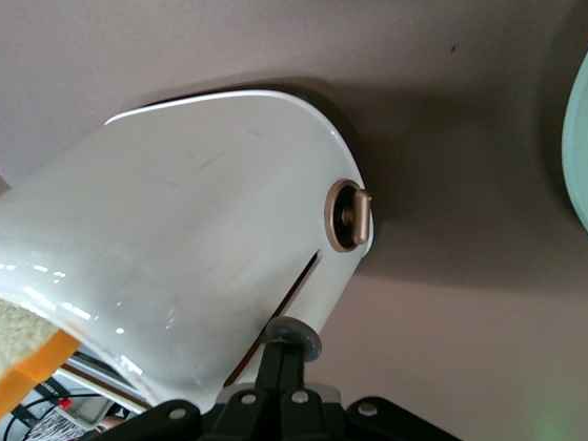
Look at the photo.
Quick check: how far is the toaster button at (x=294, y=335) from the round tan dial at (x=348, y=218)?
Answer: ~8.3 centimeters
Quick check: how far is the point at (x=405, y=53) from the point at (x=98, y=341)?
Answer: ~17.8 centimeters
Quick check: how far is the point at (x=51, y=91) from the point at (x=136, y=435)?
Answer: ~36.8 centimeters
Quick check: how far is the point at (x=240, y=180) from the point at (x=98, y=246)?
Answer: ~6.2 centimeters
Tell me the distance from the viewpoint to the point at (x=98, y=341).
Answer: ~14.4 centimeters
